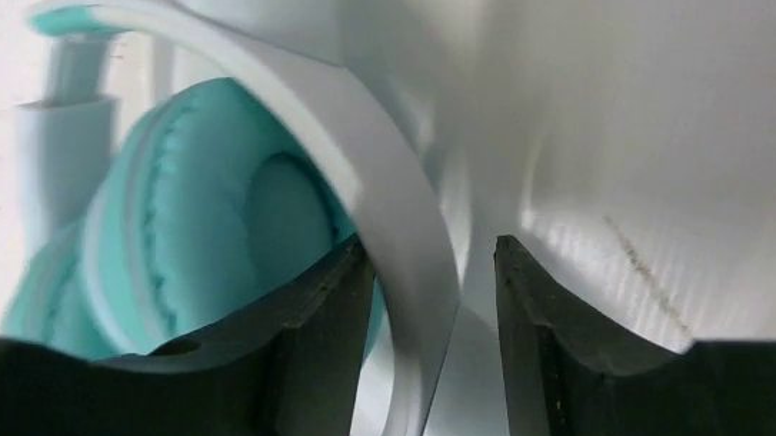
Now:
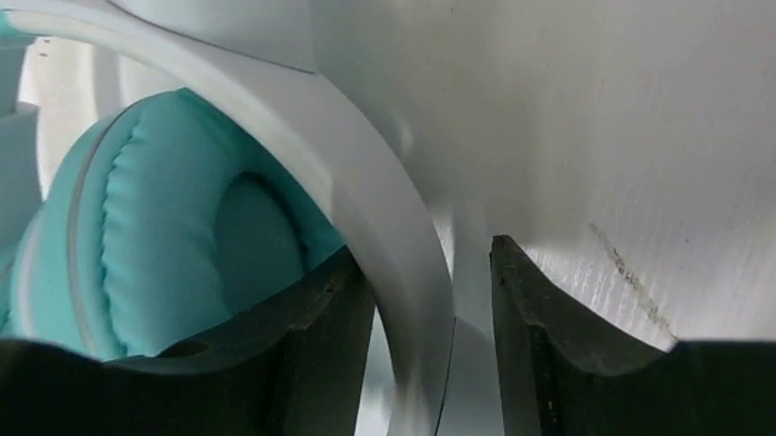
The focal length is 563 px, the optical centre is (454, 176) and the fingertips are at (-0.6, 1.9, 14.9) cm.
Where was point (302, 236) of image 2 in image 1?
[333, 215]
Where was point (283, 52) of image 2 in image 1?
[312, 45]
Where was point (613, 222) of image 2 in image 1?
[627, 215]
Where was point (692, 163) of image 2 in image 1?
[701, 161]
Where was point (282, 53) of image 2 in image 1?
[311, 46]
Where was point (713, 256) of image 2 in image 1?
[722, 250]
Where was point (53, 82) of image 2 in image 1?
[125, 78]
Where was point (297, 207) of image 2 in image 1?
[325, 187]
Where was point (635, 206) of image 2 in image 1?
[647, 200]
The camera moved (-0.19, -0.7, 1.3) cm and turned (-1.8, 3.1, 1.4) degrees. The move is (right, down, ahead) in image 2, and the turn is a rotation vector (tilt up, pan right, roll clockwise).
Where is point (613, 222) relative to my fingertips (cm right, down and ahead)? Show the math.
Same point in image 1: (627, 215)
Lens distortion: small
With the camera's turn undone = (627, 215) rotated by (1.8, -3.1, -1.4) degrees = (595, 193)
Shift in y = 193 - 222 = -29 px
Pixels from centre = 193 - 176 = 17 px
Depth = (focal length * move down - pixels from centre * move ahead) / shift = (563 * (-0.7) - 17 * 1.3) / (-29) = (-394.1 - 22.1) / (-29) = -416.2 / (-29) = 14.4 cm
Right of the camera = (x - centre x) * depth / focal length = (613 - 454) * 14.4 / 563 = 4.1 cm
Down from the camera = (y - centre y) * depth / focal length = (222 - 176) * 14.4 / 563 = 1.2 cm
From the fingertips = (right, down, depth) - fingertips = (4.1, 1.2, 14.4) - (-0.6, 1.9, 14.9) = (4.7, -0.7, -0.5) cm
Would closing now pinch that exact spot? maybe
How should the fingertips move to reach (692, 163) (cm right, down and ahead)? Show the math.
Same point in image 1: (701, 161)
Lens distortion: small
With the camera's turn undone = (701, 161) rotated by (1.8, -3.1, -1.4) degrees = (665, 138)
Shift in x = 665 - 692 = -27 px
Pixels from centre = 665 - 454 = 211 px
Depth = (focal length * move right - pixels from centre * move ahead) / shift = (563 * (-0.19) - 211 * 1.3) / (-27) = (-106.97 - 274.3) / (-27) = -381.27 / (-27) = 14.1 cm
Right of the camera = (x - centre x) * depth / focal length = (692 - 454) * 14.1 / 563 = 6.0 cm
Down from the camera = (y - centre y) * depth / focal length = (163 - 176) * 14.1 / 563 = -0.3 cm
From the fingertips = (right, down, depth) - fingertips = (6.0, -0.3, 14.1) - (-0.6, 1.9, 14.9) = (6.6, -2.2, -0.8) cm
Would closing now pinch that exact spot? no
